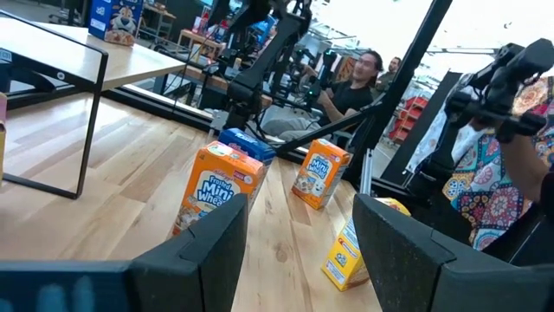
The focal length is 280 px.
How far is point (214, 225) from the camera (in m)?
0.076
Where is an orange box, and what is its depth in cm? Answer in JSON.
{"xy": [327, 159], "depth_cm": 55.2}
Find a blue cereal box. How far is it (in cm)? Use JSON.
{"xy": [114, 14], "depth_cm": 51.4}
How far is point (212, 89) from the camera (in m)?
1.739
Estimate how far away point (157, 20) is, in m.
3.701
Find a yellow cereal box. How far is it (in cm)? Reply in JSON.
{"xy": [343, 268], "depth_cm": 37.3}
